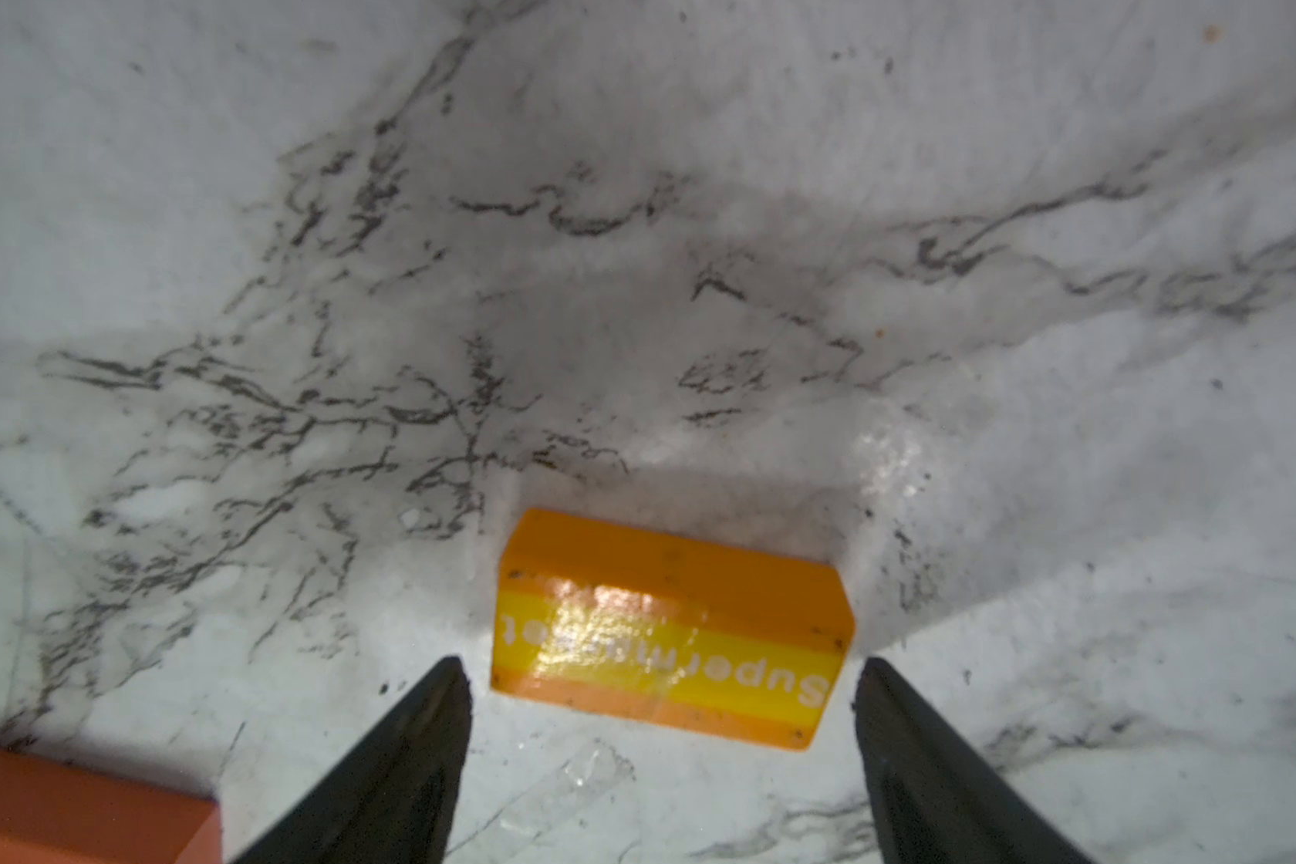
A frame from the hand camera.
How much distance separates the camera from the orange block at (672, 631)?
It's roughly 8 cm from the lens.
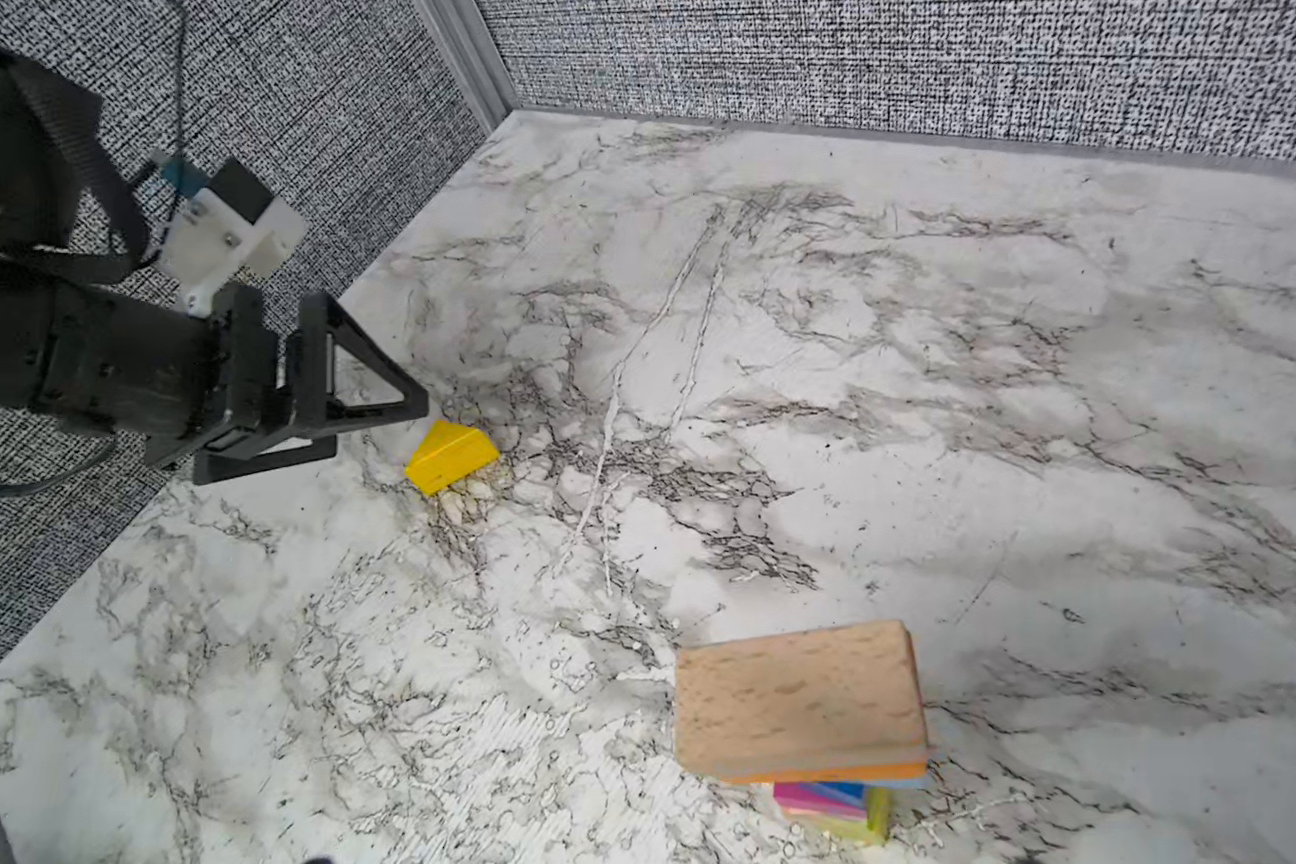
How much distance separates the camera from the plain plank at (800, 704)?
It's roughly 16 cm from the lens.
